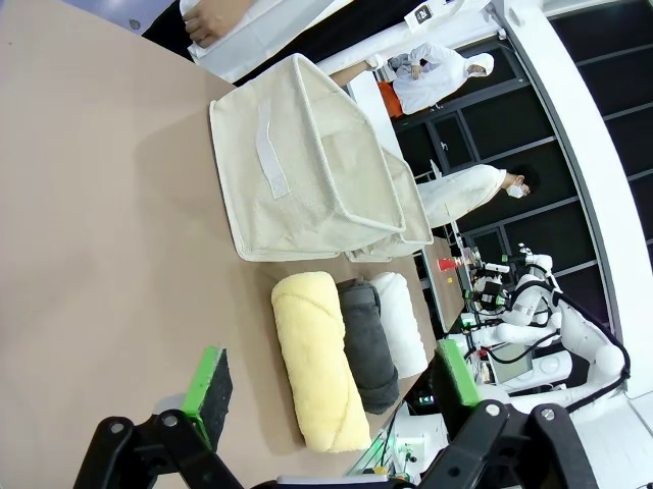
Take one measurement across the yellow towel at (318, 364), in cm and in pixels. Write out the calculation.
Actual size ≈ 6.8 cm
Endpoints: (288, 371), (345, 358)
Size in pixels = √((345 - 288)² + (371 - 358)²) = 58 px
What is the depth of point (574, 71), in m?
3.25
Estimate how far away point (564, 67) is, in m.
3.29
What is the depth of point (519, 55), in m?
3.57
